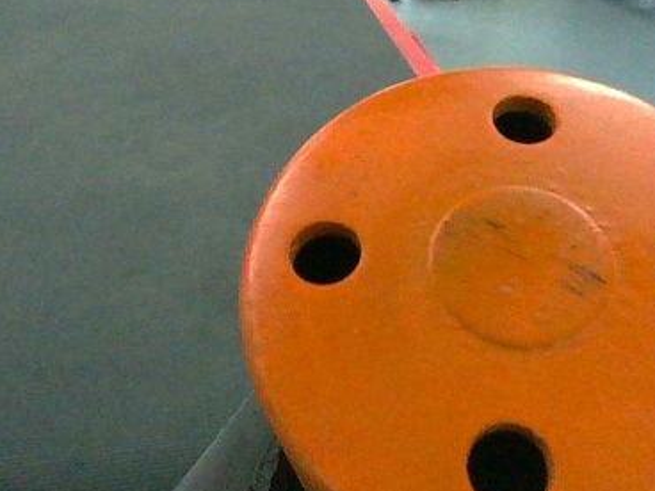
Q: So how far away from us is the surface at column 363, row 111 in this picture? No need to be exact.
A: Approximately 0.07 m.
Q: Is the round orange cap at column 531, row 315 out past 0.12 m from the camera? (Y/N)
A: N
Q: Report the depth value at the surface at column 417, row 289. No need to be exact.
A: Close to 0.07 m.
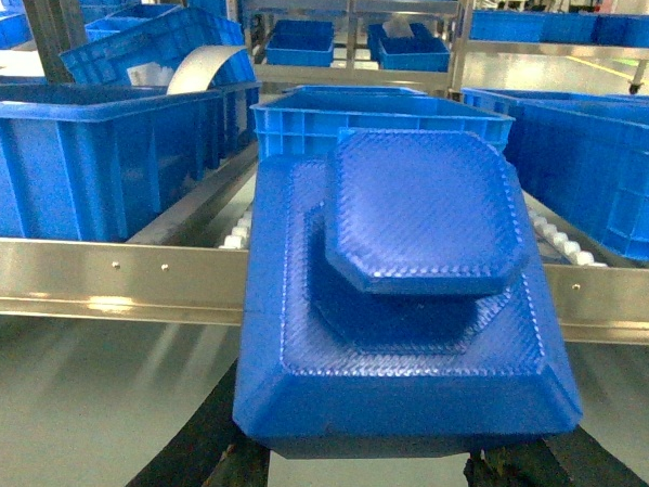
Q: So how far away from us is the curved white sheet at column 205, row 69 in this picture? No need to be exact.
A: Approximately 0.83 m.
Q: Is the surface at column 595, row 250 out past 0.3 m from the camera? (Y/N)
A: Y
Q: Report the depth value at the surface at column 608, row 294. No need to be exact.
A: Close to 0.50 m.
